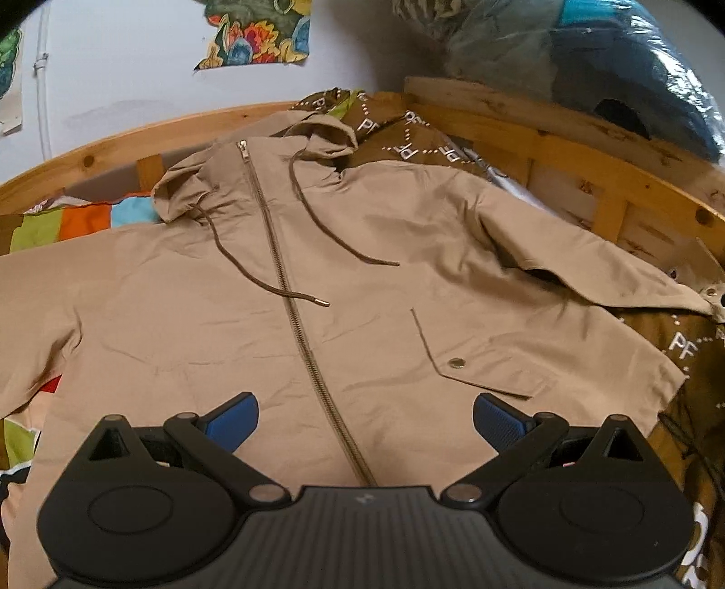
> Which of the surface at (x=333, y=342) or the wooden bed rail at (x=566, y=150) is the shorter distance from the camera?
The surface at (x=333, y=342).
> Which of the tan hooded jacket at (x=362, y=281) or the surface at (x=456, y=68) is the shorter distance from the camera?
The tan hooded jacket at (x=362, y=281).
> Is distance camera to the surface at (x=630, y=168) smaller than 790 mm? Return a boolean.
True
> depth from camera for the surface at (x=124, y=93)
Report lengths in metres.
0.37 m.
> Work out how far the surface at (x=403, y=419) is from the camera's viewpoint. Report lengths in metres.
0.25 m.
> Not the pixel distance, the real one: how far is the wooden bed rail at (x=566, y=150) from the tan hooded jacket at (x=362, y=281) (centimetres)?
39 cm.
